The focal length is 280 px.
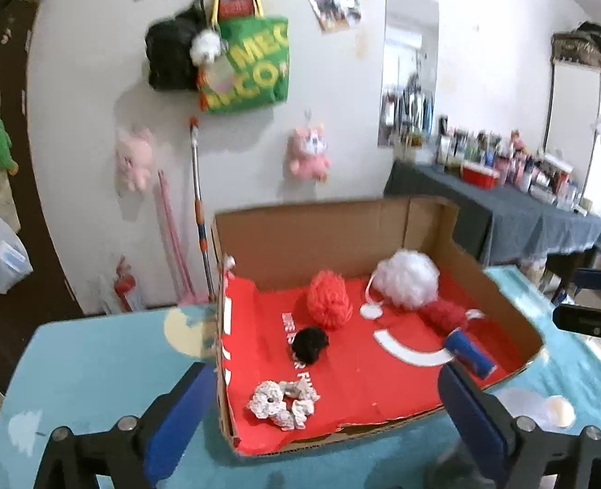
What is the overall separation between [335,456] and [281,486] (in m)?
0.059

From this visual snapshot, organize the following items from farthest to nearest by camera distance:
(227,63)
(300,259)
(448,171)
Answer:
(448,171)
(227,63)
(300,259)

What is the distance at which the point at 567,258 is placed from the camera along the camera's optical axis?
3.583ft

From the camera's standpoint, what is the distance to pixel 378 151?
1251 millimetres

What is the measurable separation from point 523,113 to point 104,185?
2.340m

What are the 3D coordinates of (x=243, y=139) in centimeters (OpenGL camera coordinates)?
(-24.6, 45.0, -113.0)

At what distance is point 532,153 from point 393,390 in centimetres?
198.3

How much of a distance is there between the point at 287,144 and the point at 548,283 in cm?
185.4

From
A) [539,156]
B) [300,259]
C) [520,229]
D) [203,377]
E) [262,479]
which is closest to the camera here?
[203,377]

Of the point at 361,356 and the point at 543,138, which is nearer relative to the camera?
the point at 361,356

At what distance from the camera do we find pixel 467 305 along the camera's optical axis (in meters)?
0.359

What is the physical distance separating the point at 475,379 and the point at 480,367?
16 mm

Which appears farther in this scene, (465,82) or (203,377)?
(465,82)

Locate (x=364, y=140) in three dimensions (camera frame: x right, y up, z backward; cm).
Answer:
(28.1, 48.7, -121.5)

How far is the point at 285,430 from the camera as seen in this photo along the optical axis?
22.3 cm

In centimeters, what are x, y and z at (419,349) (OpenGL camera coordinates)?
(14.9, -12.9, -31.3)

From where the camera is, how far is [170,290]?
1389 millimetres

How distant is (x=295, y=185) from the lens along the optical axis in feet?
4.155

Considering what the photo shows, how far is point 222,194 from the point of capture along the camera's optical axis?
4.008ft

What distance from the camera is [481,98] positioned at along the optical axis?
1.159m

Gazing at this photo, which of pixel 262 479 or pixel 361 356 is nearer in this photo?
pixel 262 479

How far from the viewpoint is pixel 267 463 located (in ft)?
0.652

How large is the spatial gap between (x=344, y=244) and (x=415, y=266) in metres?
0.109
